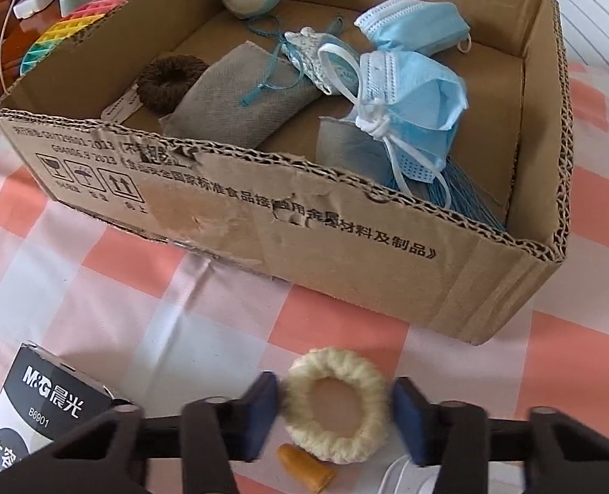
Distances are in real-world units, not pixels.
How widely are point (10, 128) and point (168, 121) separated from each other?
0.282 ft

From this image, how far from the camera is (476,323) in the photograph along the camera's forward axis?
14.3 centimetres

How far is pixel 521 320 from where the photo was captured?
17.2 cm

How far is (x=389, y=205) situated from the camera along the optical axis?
0.364ft

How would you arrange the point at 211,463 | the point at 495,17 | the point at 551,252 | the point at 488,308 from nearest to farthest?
the point at 211,463, the point at 551,252, the point at 488,308, the point at 495,17

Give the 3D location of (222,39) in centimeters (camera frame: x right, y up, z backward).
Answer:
(-6.3, 15.5, -27.7)

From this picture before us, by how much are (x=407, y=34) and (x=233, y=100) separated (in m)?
0.112

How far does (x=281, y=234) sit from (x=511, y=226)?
104 mm

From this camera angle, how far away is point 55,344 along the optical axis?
178 mm

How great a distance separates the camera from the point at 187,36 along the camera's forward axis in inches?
11.12

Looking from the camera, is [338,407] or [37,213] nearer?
[338,407]

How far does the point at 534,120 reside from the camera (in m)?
0.185

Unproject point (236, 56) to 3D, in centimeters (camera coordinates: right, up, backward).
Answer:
(-4.0, 11.1, -22.0)

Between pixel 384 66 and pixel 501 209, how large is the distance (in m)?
0.089

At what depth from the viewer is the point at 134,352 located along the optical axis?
0.571 ft

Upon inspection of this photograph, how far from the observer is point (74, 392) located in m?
0.142

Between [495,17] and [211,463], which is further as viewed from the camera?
[495,17]

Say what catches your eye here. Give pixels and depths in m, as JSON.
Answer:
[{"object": "cream fluffy hair scrunchie", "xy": [335, 417], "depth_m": 0.141}, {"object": "brown scrunchie", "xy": [171, 81], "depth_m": 0.228}, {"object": "orange earplug", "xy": [307, 469], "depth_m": 0.140}, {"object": "cardboard box", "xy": [351, 235], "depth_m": 0.129}]
